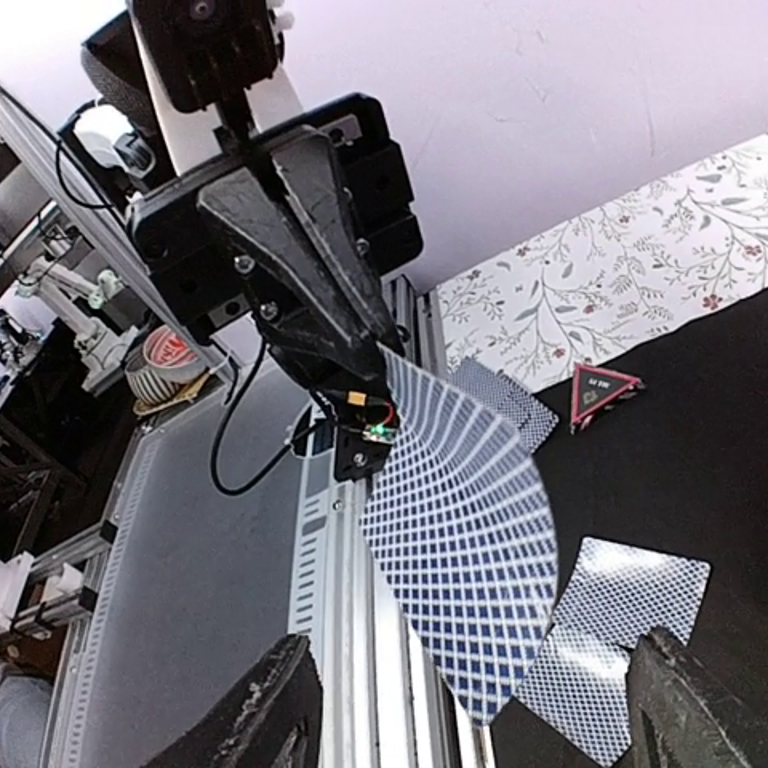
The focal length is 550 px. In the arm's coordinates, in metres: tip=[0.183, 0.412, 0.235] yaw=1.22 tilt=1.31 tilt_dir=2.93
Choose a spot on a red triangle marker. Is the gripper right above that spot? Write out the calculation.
Red triangle marker: pixel (600, 388)
Spot straight below the gripper: (474, 659)
Gap right in the picture ~ 0.010 m
Gap up in the picture ~ 0.266 m
Picture right, in the arm's axes = (cos(yaw), sin(yaw)) = (cos(1.22), sin(1.22)) = (0.344, 0.939)
Picture up, in the arm's axes = (-sin(yaw), cos(yaw)) = (-0.939, 0.344)
Move = gap right * picture right + gap up * picture up = 0.010 * (0.344, 0.939) + 0.266 * (-0.939, 0.344) = (-0.246, 0.101) m
Target = tip + move = (0.183, 0.412) + (-0.246, 0.101) = (-0.063, 0.513) m
Length of the move = sqrt((-0.246)**2 + 0.101**2) = 0.266 m
Lined up (within 0.02 m)? 0.266 >= 0.02, so no
